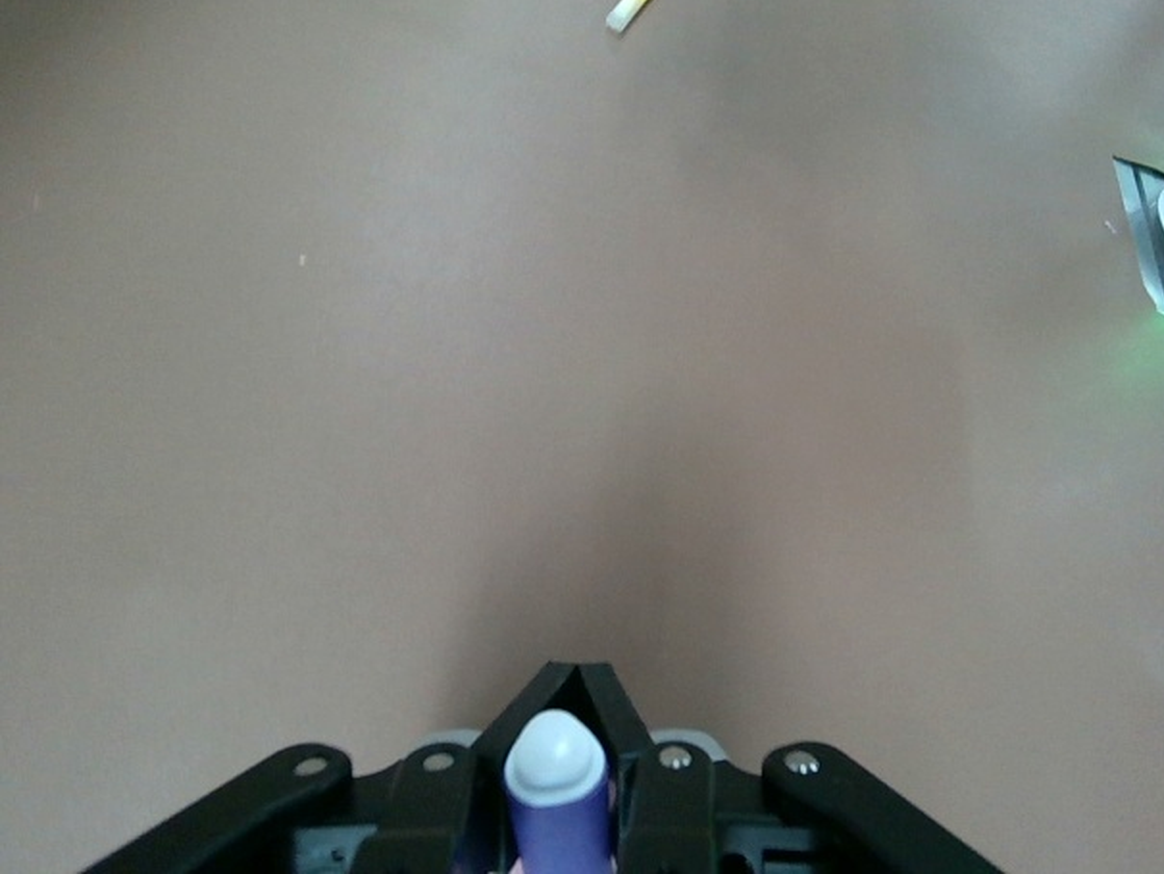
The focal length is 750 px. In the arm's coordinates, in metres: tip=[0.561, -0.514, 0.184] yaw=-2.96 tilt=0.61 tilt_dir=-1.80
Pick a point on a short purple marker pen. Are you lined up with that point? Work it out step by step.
Short purple marker pen: at (556, 797)
Going straight down, the gripper lands at: (488, 748)
Offset right in the image ≈ -0.012 m (as if seen from straight overhead; perspective puts the point's pixel right of the landing spot)
Offset up in the image ≈ -0.018 m
Image right, in the arm's axes = (cos(yaw), sin(yaw)) = (cos(-2.96), sin(-2.96)) = (-0.984, -0.181)
Image up, in the arm's axes = (-sin(yaw), cos(yaw)) = (0.181, -0.984)
Move = offset right · image right + offset up · image up = -0.012 · (-0.984, -0.181) + (-0.018) · (0.181, -0.984) = (0.009, 0.020) m
New position = tip + move = (0.561, -0.514) + (0.009, 0.020) = (0.570, -0.494) m
Distance to move = √(0.009² + 0.020²) = 0.022 m
Lined up (within 0.02 m)? 0.022 ≥ 0.02, so no
